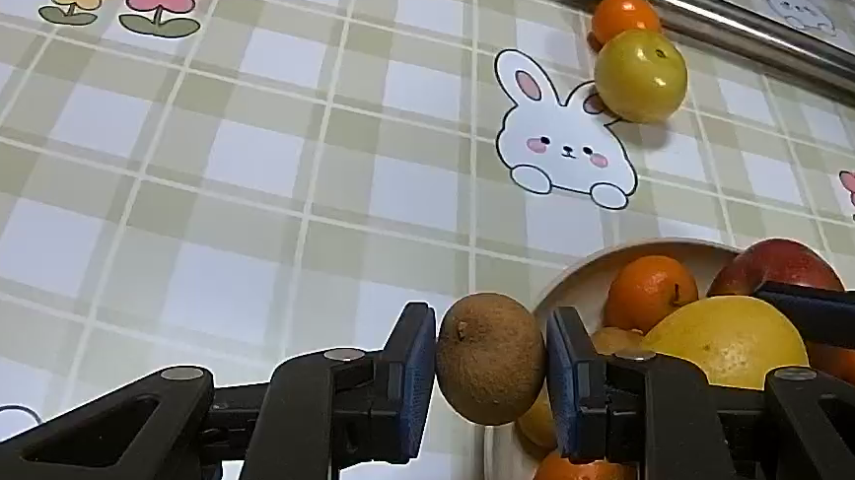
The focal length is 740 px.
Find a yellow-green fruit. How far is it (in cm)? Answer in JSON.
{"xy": [738, 336], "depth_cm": 19.1}
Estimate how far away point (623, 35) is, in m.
0.360
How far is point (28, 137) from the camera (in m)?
0.246
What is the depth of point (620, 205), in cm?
33.2
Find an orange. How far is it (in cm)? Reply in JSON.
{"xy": [650, 288], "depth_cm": 25.7}
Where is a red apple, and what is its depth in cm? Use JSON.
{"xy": [771, 261], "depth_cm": 25.7}
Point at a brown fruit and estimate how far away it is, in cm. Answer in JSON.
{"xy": [491, 345], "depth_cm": 13.2}
